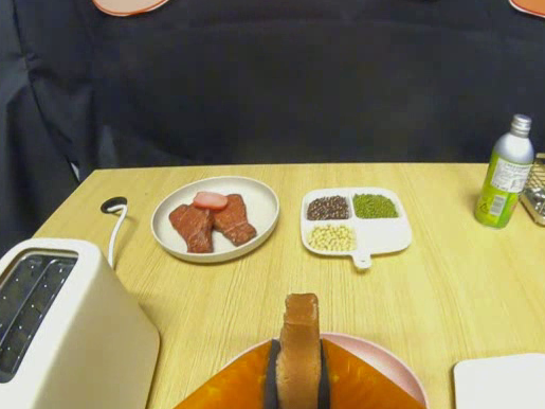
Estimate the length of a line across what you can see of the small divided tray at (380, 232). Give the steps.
True size ≈ 16.0 cm
Opposite edges: (301, 228), (410, 228)
Apparent size = 410 − 301 = 109 px
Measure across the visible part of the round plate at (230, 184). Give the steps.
True size ≈ 20.4 cm
Opposite edges: (154, 237), (278, 201)
Apparent size = √((278 − 154)² + (237 − 201)²) = 129 px
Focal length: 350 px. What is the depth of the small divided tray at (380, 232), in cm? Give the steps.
Depth = focal length × true size ÷ apparent size = 350 × 16.0 ÷ 109 = 51.4 cm
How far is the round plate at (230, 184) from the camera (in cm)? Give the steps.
Depth = focal length × true size ÷ apparent size = 350 × 20.4 ÷ 129 = 55.3 cm
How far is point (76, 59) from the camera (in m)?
0.70
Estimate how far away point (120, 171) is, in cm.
71.1
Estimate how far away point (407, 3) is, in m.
0.53
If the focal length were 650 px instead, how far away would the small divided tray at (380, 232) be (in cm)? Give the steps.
Depth = focal length × true size ÷ apparent size = 650 × 16.0 ÷ 109 = 95.4 cm
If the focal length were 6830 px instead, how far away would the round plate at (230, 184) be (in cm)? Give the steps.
Depth = focal length × true size ÷ apparent size = 6830 × 20.4 ÷ 129 = 1080.1 cm
